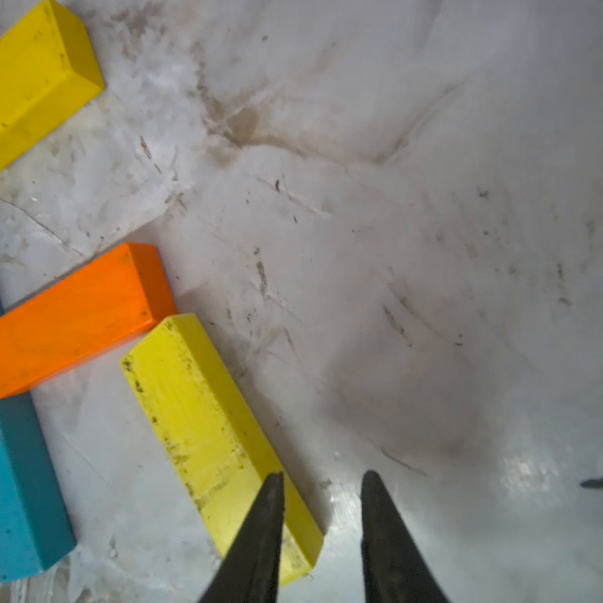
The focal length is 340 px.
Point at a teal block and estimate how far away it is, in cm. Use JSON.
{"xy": [16, 495], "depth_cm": 13.7}
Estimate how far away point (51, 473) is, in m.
0.149
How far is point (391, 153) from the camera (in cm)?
10.6
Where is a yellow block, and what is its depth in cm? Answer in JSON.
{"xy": [36, 76], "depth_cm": 12.5}
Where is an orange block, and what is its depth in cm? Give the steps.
Pixel: (107, 302)
Endpoints: (55, 284), (93, 358)
Size in the image = √((93 - 55)² + (358 - 284)²) = 83 px
Actual size ≈ 3.0 cm
Depth = focal length · actual size / size in the image = 340 · 3.0 / 83 = 12.3 cm
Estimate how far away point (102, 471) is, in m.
0.143
